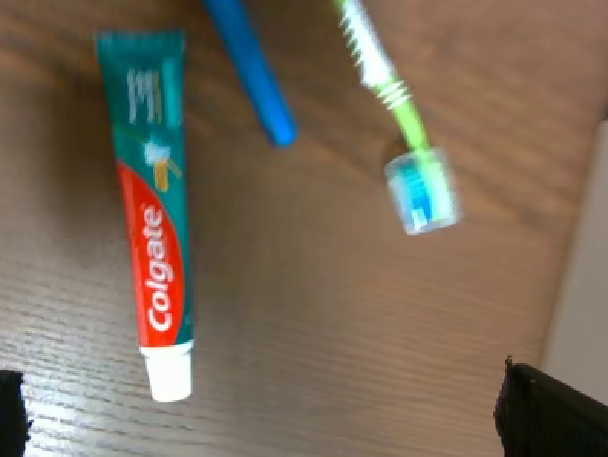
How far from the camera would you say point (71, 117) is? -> 18.9 centimeters
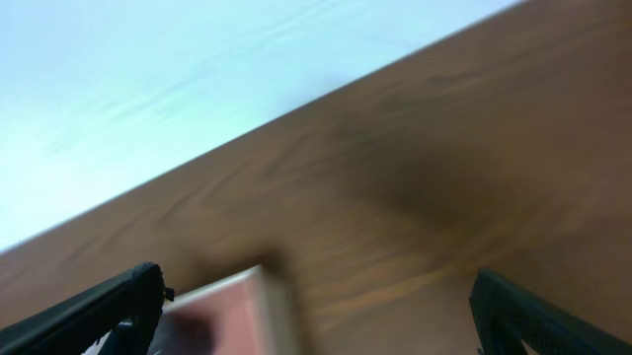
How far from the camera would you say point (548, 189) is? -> 36.9 centimeters
